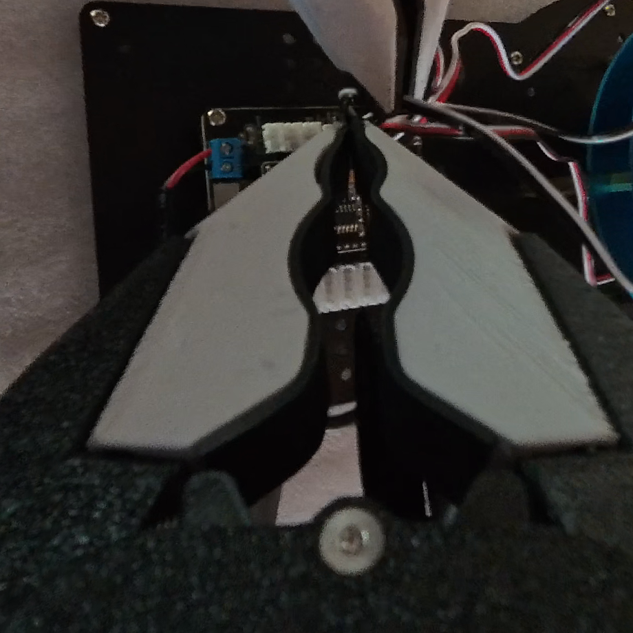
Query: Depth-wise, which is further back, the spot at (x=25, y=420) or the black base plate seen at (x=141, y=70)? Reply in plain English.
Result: Between the black base plate seen at (x=141, y=70) and the spot at (x=25, y=420), the one that lies farther from the camera is the black base plate seen at (x=141, y=70).
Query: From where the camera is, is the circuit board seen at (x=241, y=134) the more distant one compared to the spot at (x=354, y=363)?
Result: No.
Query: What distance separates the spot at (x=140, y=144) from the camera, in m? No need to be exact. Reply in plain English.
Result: In camera coordinates, the spot at (x=140, y=144) has a depth of 0.16 m.
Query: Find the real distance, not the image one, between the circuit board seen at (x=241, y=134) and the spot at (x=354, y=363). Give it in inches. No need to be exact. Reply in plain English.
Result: The real-world distance between the circuit board seen at (x=241, y=134) and the spot at (x=354, y=363) is approximately 3 in.
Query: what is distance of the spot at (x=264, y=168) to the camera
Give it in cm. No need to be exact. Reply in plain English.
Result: The distance between the lens and the spot at (x=264, y=168) is 14 cm.
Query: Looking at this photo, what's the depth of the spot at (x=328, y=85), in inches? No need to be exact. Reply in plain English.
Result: The spot at (x=328, y=85) sits 7 in from the camera.
